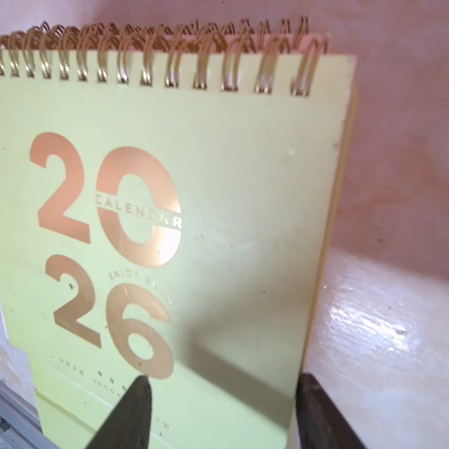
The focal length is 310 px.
Q1. Would you need to slide right to line up with the yellow-green calendar? Reply YES or NO.
A1. NO.

Q2. How far in front of the tool tip does the yellow-green calendar sit along the gripper's axis, ignoring sideways offset? Use centimeters. Digits only.
A2. 1.6

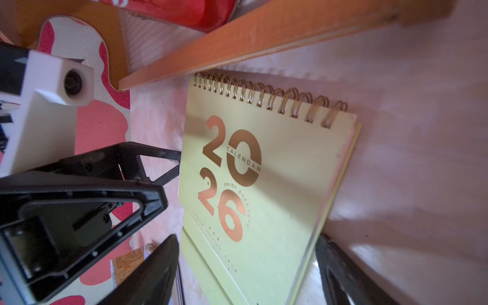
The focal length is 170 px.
Q3. Would you need to slide right to line up with the red can? Reply YES or NO.
A3. NO.

Q4. How far in front of the tool tip does the red can sit along the gripper's axis, ignoring sideways offset? Use centimeters. Digits only.
A4. 8.2

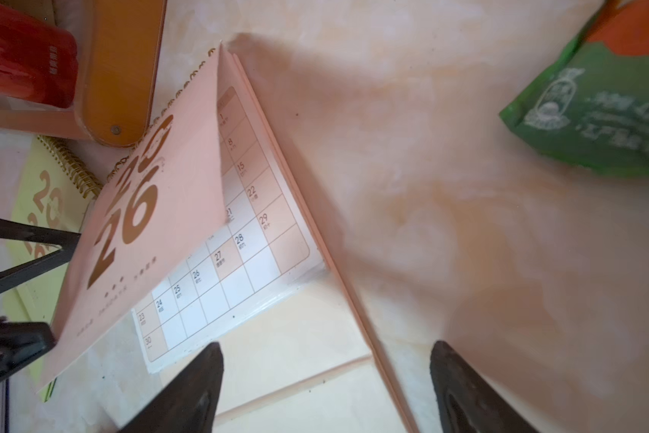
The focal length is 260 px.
Q5. Would you need to slide right to line up with the red can? Reply YES or NO.
A5. NO.

Q6. How far in front of the tool tip does the red can sit along the gripper's axis, ignoring sideways offset? Use centimeters. Digits only.
A6. 18.3

